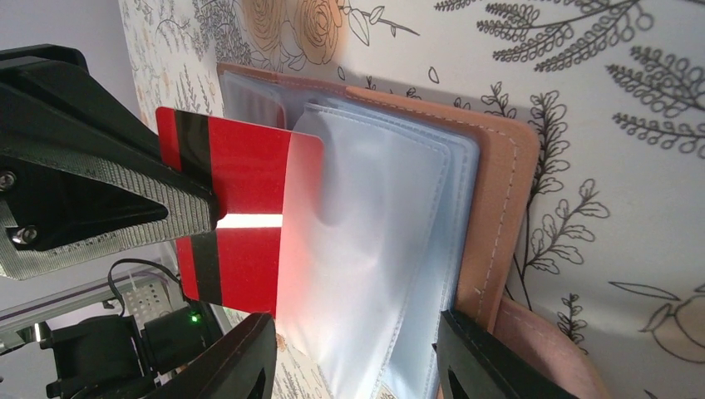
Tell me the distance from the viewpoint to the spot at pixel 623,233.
0.062 m.
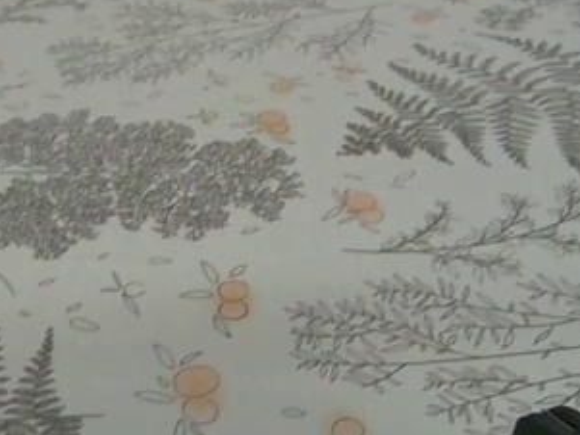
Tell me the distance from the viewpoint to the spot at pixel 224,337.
0.253 m.
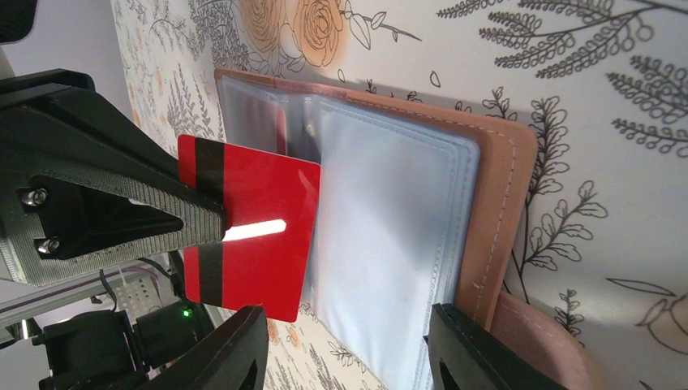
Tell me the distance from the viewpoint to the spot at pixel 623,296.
0.066 m.
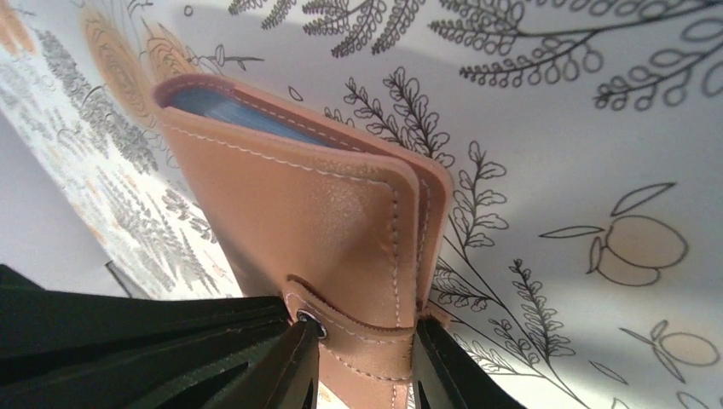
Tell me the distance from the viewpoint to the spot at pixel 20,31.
0.178 m.
